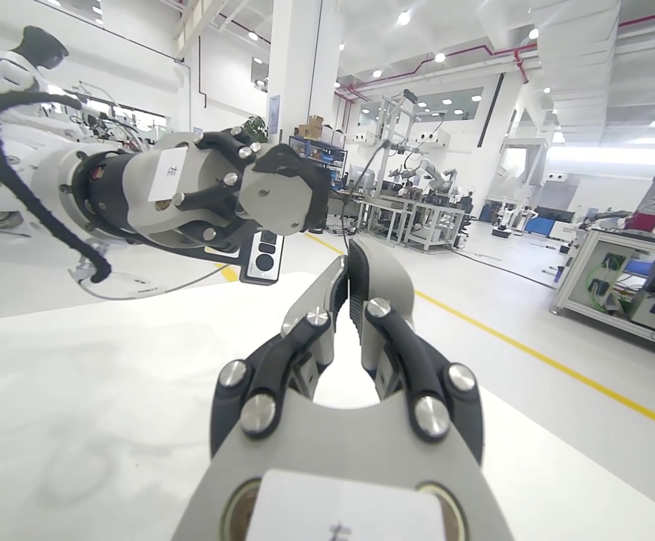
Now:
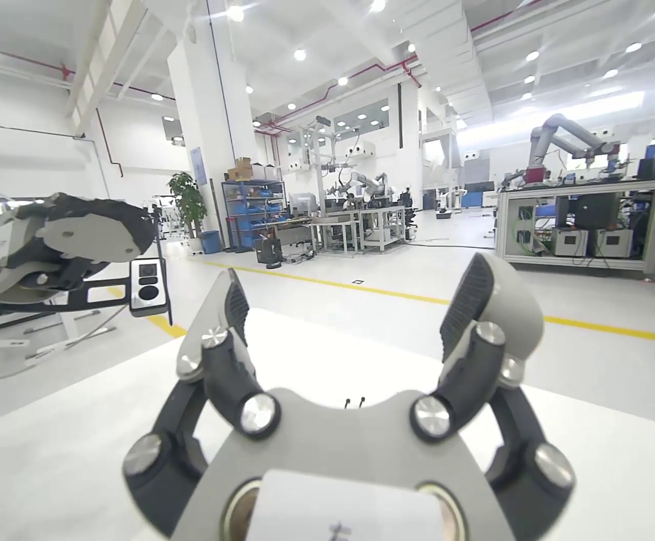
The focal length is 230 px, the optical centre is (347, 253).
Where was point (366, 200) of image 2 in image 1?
[425, 193]
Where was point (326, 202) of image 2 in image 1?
[384, 183]
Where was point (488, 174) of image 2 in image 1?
[569, 203]
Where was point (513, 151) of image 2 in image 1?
[610, 186]
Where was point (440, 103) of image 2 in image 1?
[543, 107]
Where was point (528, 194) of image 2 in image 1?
[626, 242]
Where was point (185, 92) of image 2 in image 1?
[282, 37]
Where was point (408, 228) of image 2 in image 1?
[459, 235]
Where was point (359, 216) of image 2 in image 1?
[414, 208]
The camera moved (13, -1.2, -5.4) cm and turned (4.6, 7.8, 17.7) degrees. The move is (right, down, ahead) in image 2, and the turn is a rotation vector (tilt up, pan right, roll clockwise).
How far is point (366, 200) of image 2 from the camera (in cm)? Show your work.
Same point in image 1: (425, 193)
Lens distortion: small
Without the rotation = (425, 193) rotated by (-4.6, -7.8, -17.7) degrees = (373, 199)
Disparity in x = 373 - 366 = 7 px, too small to triangulate
Depth by eye: about 437.2 cm
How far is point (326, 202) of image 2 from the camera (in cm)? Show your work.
Same point in image 1: (384, 183)
Lens distortion: small
Without the rotation = (384, 183) rotated by (-4.6, -7.8, -17.7) degrees = (333, 200)
Disparity in x = 333 - 326 = 7 px, too small to triangulate
Depth by eye: about 464.8 cm
